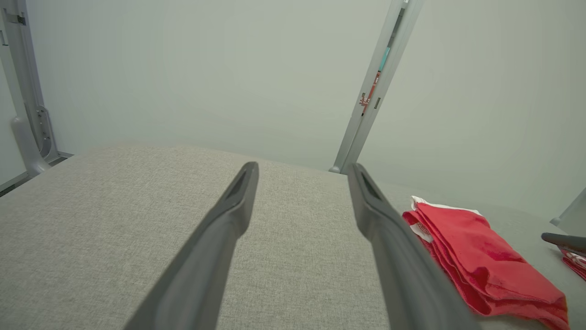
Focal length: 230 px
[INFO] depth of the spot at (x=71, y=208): 24.4 cm
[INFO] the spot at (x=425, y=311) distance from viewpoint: 5.0 cm
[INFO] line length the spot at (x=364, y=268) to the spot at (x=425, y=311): 23.0 cm
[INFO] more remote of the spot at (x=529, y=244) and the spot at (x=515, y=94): the spot at (x=515, y=94)
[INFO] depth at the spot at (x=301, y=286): 22.0 cm
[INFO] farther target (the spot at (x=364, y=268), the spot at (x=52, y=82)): the spot at (x=52, y=82)
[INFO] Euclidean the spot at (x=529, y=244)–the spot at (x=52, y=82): 128.2 cm
